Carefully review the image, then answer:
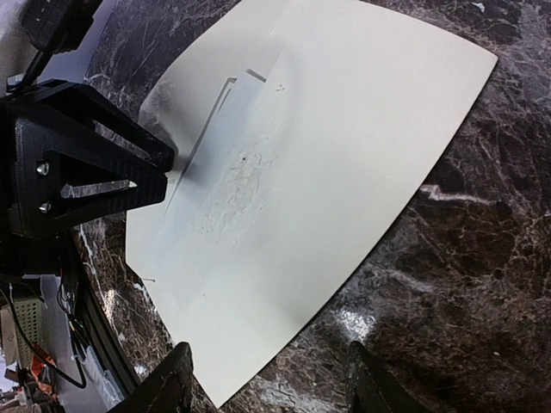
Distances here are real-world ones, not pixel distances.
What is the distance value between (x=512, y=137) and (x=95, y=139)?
0.544ft

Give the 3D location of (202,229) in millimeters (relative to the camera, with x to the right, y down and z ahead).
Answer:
(-36, 12, 161)

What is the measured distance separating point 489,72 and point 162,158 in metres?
0.17

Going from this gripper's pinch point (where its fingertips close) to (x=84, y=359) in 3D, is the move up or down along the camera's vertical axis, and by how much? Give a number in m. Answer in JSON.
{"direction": "down", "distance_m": 0.146}

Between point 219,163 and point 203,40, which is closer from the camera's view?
point 219,163

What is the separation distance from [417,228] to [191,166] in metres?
0.13

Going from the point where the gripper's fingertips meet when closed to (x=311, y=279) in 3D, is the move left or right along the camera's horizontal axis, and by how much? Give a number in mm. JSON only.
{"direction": "right", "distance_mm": 18}

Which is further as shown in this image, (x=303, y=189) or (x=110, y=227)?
(x=110, y=227)

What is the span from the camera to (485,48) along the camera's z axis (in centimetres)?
7.7

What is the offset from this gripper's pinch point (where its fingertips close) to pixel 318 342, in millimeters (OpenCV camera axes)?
(21, 4, 20)

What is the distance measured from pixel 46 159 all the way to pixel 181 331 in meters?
0.13

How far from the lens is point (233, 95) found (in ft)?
0.50

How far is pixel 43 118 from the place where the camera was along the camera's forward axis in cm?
9.8

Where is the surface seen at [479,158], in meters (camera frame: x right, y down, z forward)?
(0.071, -0.016, 0.081)

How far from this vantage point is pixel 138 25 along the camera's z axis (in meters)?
0.27

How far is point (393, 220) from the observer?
0.10 m

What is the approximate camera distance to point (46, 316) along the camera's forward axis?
0.48 metres

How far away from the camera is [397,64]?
0.325 ft

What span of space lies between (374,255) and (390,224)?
1.3 cm

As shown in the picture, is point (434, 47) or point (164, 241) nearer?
point (434, 47)

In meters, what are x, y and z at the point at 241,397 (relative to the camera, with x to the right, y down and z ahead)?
(-0.014, 0.104, 0.138)

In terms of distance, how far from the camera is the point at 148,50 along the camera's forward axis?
0.774ft

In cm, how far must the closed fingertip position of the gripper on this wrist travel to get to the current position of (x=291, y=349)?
3.2

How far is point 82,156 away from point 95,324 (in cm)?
25.0

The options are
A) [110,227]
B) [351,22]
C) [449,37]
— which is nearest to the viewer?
[449,37]

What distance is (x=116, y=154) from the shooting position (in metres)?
0.12

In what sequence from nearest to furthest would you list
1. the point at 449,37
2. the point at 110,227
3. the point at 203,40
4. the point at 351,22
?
the point at 449,37, the point at 351,22, the point at 203,40, the point at 110,227
